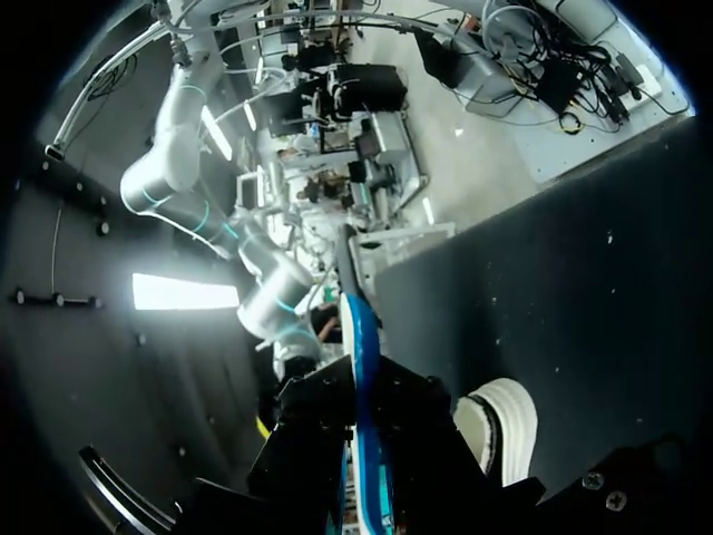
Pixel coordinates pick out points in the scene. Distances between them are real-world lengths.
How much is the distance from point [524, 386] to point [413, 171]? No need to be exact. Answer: The actual distance between point [524, 386] and point [413, 171] is close to 1.8 m.
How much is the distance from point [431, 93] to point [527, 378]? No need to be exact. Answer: The actual distance between point [431, 93] and point [527, 378] is close to 1.7 m.
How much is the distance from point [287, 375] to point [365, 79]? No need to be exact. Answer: The actual distance between point [287, 375] and point [365, 79] is close to 2.1 m.
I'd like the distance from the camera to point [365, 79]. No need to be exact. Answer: The z-distance from the camera to point [365, 79] is 1.4 m.
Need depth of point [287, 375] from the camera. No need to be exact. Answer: The distance from the camera to point [287, 375] comes out to 0.4 m.
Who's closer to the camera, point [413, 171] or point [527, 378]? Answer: Depth-wise, of point [413, 171] and point [527, 378], the nearer is point [527, 378].
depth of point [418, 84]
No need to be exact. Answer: The z-distance from the camera to point [418, 84] is 1.3 m.
